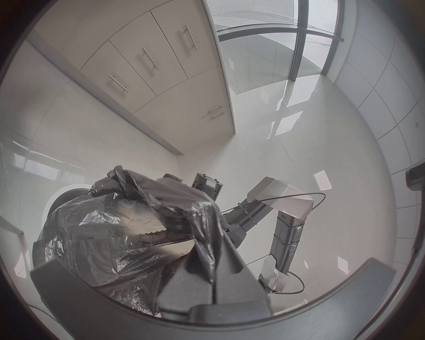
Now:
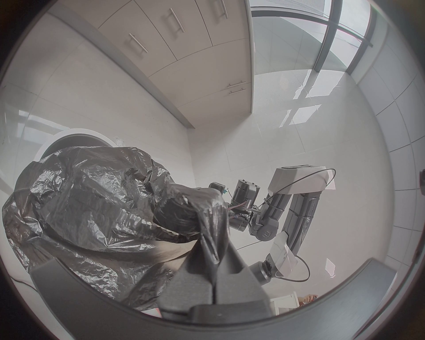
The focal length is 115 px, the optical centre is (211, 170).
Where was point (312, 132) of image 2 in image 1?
[297, 141]
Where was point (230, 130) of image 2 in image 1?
[218, 152]
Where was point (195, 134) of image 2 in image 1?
[184, 160]
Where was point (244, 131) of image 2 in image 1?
[230, 152]
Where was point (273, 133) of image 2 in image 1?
[258, 149]
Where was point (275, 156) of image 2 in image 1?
[263, 171]
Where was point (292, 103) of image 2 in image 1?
[274, 116]
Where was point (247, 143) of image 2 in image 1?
[235, 163]
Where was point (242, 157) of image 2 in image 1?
[232, 177]
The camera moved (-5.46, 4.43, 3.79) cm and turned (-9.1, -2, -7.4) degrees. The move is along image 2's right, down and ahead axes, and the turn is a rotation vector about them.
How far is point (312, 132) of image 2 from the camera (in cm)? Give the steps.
Match in image 1: (297, 141)
Lens distortion: too large to triangulate
Depth by eye ~ 93.4 cm
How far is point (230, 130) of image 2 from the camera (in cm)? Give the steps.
Match in image 1: (218, 152)
Lens distortion: small
With the camera's turn undone = (218, 152) rotated by (9.1, 2, 7.4) degrees = (226, 134)
Disparity in x = 226 - 230 = -4 px, too small to triangulate
Depth by eye ~ 118.7 cm
